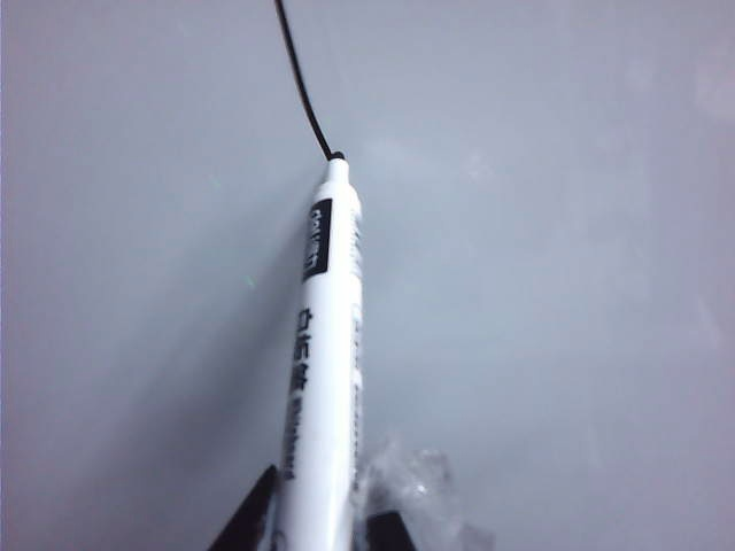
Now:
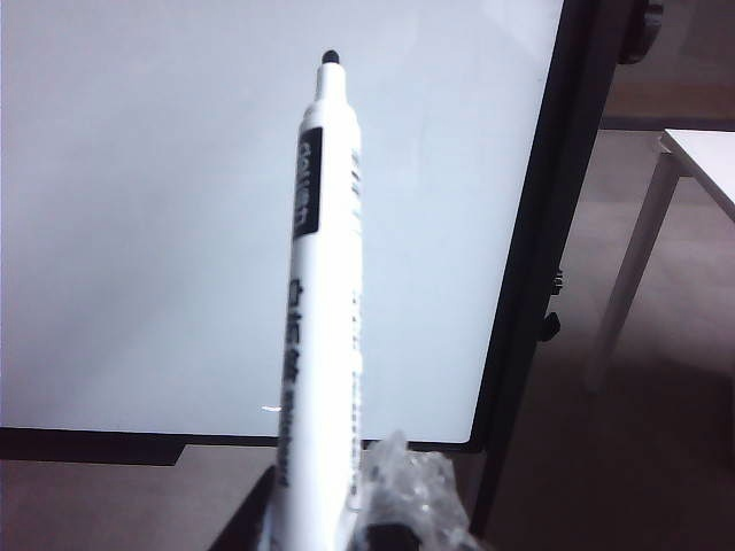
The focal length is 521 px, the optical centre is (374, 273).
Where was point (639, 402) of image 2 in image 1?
out of view
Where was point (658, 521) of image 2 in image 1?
out of view
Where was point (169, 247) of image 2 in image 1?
out of view
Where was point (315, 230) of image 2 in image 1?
moved
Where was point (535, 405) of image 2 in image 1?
out of view
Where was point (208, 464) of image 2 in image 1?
out of view
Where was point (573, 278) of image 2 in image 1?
out of view
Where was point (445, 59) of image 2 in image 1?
out of view
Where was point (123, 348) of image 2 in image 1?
out of view
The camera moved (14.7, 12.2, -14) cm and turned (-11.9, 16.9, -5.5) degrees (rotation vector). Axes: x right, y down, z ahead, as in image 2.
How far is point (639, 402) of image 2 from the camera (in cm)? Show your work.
In image 1: out of view, so can't triangulate
Estimated depth ≈ 151.2 cm
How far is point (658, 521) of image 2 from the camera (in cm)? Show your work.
In image 1: out of view, so can't triangulate
Estimated depth ≈ 121.9 cm
